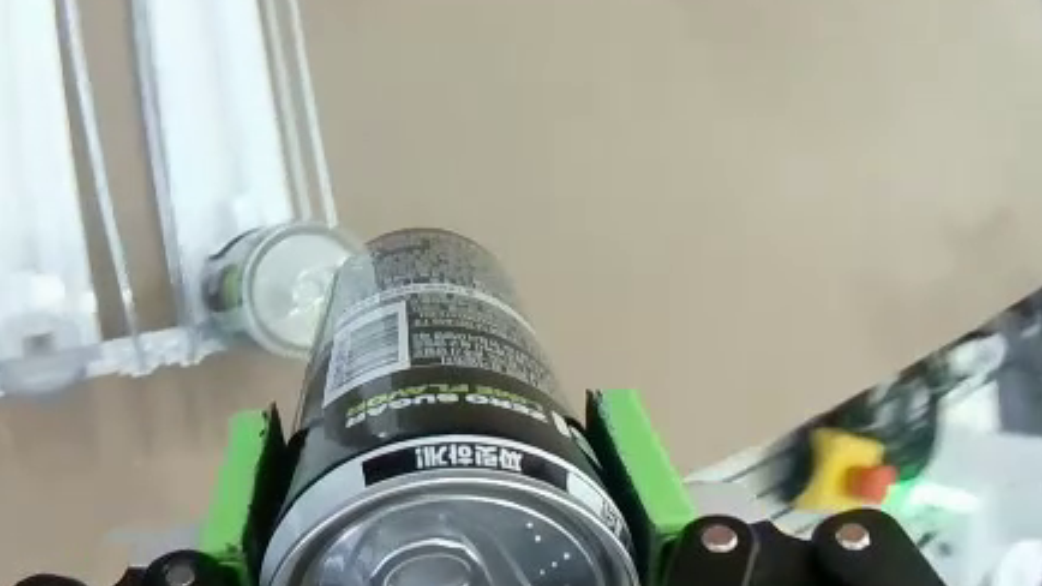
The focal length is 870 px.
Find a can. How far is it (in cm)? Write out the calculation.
Position in the image: (452, 584)
Endpoints: (291, 487), (598, 470)
Size in the image = √((598 − 291)² + (487 − 470)²) = 307 px
True size ≈ 4.0 cm
Distance from the camera = focal length × true size / size in the image = 870 × 4.0 / 307 = 11.3 cm
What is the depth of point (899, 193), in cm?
67.7
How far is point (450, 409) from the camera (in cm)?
11.3
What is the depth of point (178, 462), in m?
0.451
